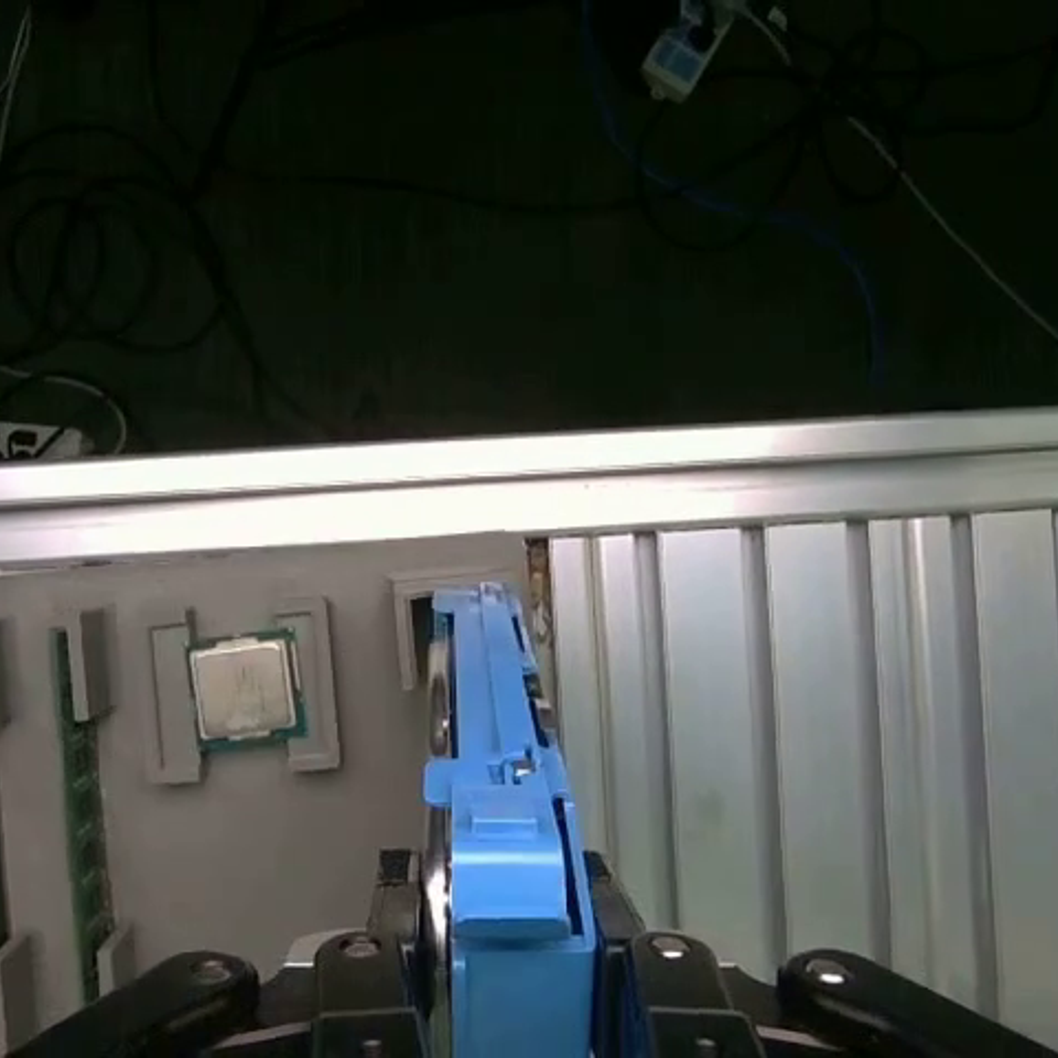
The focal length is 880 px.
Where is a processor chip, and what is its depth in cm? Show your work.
Pixel: (243, 691)
Edge pixels: (239, 637), (253, 739)
Size in pixels = √((253 − 239)² + (739 − 637)²) = 103 px
True size ≈ 3.5 cm
Distance = focal length × true size ÷ size in pixels = 880 × 3.5 ÷ 103 = 29.9 cm
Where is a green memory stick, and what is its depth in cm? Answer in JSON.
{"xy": [84, 818], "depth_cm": 29.5}
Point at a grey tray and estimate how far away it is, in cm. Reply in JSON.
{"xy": [190, 884], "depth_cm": 30.3}
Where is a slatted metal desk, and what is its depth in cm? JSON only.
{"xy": [805, 730], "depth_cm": 32.2}
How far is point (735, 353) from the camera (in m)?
1.174
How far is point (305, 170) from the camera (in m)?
1.144
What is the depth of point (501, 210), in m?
1.156
